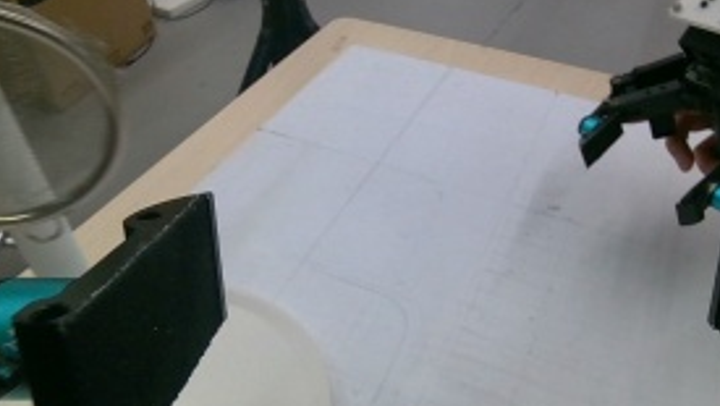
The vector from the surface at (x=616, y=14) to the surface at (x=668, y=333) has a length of 2.287 meters.
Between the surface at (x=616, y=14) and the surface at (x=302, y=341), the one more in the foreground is the surface at (x=302, y=341).
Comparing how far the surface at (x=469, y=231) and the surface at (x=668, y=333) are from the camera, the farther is the surface at (x=469, y=231).
